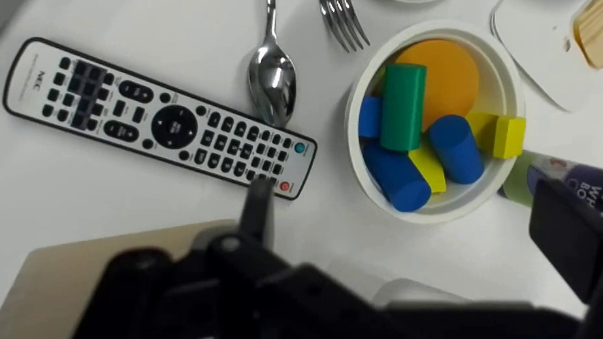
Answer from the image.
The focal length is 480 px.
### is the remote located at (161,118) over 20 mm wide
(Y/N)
Y

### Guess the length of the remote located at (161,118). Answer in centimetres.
Roughly 20.6 cm.

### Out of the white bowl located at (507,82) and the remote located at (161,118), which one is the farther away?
It's the white bowl.

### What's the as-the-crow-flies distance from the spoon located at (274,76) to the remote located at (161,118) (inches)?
About 3.3 in.

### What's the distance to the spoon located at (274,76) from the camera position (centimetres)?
It's 34.3 cm away.

